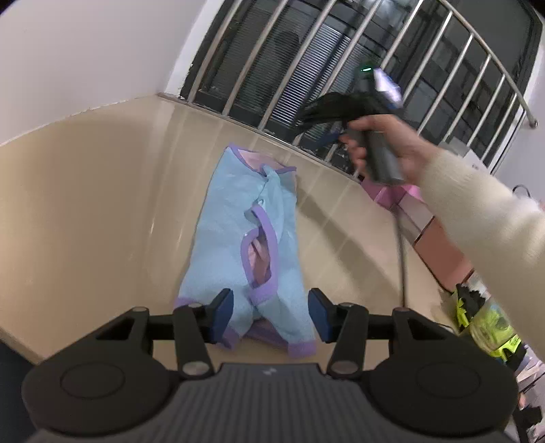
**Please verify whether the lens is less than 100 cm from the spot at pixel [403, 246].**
yes

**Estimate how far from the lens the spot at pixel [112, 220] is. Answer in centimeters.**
The camera is 23.0 cm from the spot at pixel [112, 220].

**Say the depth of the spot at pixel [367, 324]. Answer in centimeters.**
Around 8.3 cm.

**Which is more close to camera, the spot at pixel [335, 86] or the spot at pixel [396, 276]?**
The spot at pixel [396, 276].

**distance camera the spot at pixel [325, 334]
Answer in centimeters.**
About 10.4 cm from the camera.

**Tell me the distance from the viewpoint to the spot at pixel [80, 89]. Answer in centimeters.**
The camera is 34.2 cm from the spot at pixel [80, 89].

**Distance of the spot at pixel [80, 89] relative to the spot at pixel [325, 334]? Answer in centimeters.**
Best guess: 57.7 cm.

